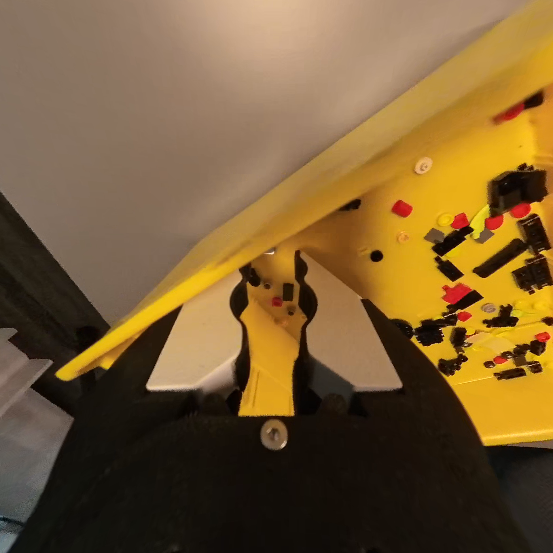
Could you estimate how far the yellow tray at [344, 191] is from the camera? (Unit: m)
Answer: roughly 0.048 meters
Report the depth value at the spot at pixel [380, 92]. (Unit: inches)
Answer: roughly 4.3 inches
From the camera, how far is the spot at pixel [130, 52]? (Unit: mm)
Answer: roughly 108 millimeters
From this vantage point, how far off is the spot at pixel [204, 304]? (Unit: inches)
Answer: roughly 3.6 inches
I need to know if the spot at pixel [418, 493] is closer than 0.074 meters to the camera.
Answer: yes
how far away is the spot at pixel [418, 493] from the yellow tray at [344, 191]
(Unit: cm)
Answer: roughly 5.9 centimeters
